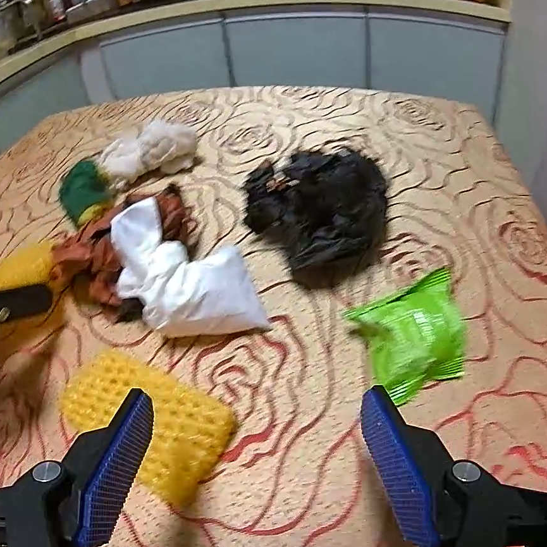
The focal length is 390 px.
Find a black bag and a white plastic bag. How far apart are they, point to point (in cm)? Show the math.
Black bag: at (324, 213), depth ≈ 19.3 cm
White plastic bag: at (191, 289), depth ≈ 17.7 cm
Offset in the image plane ≈ 7.5 cm
Depth offset = 19.3 - 17.7 = 1.6 cm
Straight-line distance = √(offset in the image plane² + depth offset²) = √(7.5² + 1.6²) = 7.7 cm
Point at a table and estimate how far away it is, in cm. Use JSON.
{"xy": [7, 421], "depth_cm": 17.6}
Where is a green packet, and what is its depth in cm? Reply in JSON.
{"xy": [413, 333], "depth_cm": 16.2}
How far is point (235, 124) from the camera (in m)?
0.379
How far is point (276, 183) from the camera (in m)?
0.214
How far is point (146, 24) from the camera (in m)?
0.818
